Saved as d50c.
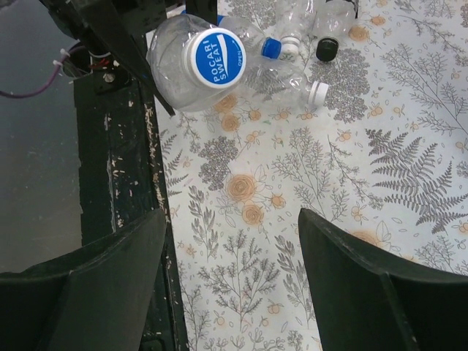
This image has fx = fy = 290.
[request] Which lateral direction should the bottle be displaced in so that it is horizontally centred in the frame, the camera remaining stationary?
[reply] left
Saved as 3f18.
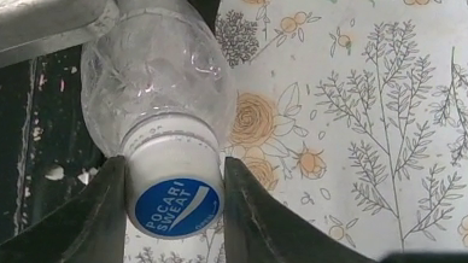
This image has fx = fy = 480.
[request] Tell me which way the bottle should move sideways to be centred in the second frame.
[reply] right
